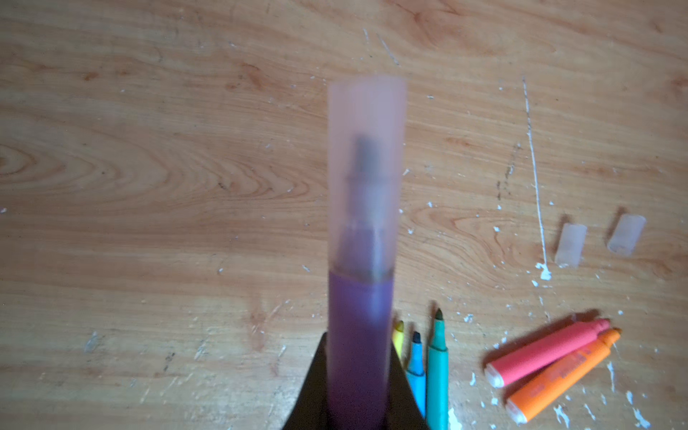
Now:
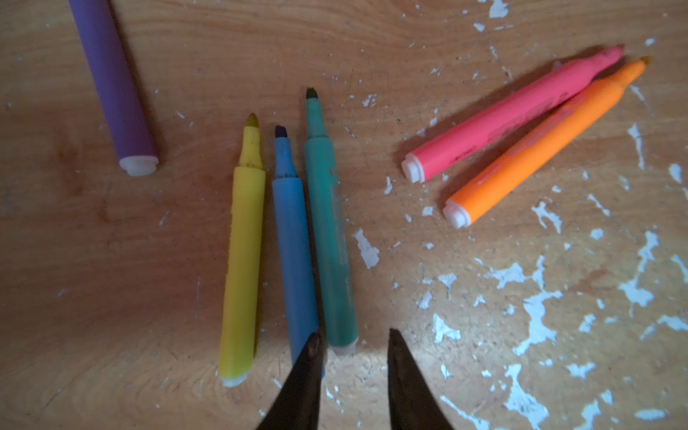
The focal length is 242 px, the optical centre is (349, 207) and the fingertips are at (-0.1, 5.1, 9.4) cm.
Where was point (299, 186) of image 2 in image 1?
[425, 380]
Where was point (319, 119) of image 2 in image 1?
[442, 336]
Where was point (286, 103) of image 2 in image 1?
[417, 309]
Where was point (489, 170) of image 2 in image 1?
[537, 387]
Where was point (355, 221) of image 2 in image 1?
[449, 402]
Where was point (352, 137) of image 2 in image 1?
[454, 341]
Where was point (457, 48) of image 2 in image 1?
[521, 294]
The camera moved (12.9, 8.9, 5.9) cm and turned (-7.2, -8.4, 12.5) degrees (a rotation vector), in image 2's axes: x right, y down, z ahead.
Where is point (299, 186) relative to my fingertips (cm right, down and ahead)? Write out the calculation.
In image 1: (425, 380)
Lens distortion: small
Corrected for the turn = (425, 380) rotated by (7.2, 8.4, -12.5) degrees = (492, 324)
Parallax in x = 492 - 299 = 193 px
Pixels from centre = 492 - 349 = 143 px
Depth = (focal length * move right - pixels from centre * move ahead) / parallax = (242 * 12.9 - 143 * 5.9) / 193 = (3121.8 - 843.7) / 193 = 2278.1 / 193 = 11.8 cm
Right of the camera = (x - centre x) * depth / focal length = (299 - 349) * 11.8 / 242 = -2.4 cm
Down from the camera = (y - centre y) * depth / focal length = (186 - 207) * 11.8 / 242 = -1.0 cm
From the fingertips = (right, down, depth) - fingertips = (-2.4, -1.0, 11.8) - (-0.1, 5.1, 9.4) = (-2.3, -6.1, 2.4) cm
Is that point where the fingertips would close? no
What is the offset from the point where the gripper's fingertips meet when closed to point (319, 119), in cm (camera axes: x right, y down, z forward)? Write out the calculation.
In image 1: (442, 336)
Lens distortion: small
Corrected for the turn = (442, 336) rotated by (7.2, 8.4, -12.5) degrees = (503, 281)
Parallax in x = 503 - 319 = 184 px
Pixels from centre = 503 - 349 = 154 px
Depth = (focal length * move right - pixels from centre * move ahead) / parallax = (242 * 12.9 - 154 * 5.9) / 184 = (3121.8 - 908.6) / 184 = 2213.2 / 184 = 12.0 cm
Right of the camera ~ -1.5 cm
Down from the camera ~ -4.1 cm
From the fingertips = (right, down, depth) - fingertips = (-1.5, -4.1, 12.0) - (-0.1, 5.1, 9.4) = (-1.4, -9.2, 2.6) cm
Is that point where the fingertips would close? no
